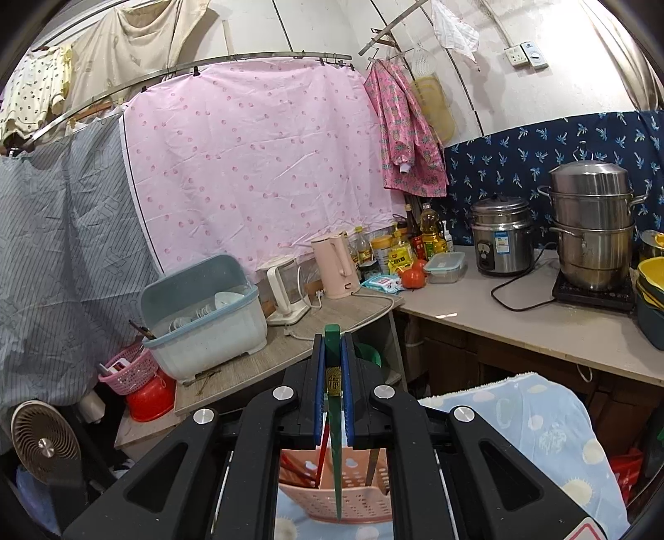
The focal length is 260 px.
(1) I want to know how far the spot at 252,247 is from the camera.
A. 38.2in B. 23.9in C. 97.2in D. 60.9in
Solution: A
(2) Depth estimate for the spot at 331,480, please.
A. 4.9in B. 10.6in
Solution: B
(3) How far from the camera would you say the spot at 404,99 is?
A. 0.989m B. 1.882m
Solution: A
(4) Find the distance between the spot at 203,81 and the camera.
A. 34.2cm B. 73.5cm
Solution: B
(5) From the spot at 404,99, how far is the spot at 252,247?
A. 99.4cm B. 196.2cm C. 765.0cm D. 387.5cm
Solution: A
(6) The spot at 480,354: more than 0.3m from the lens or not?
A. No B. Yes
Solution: B
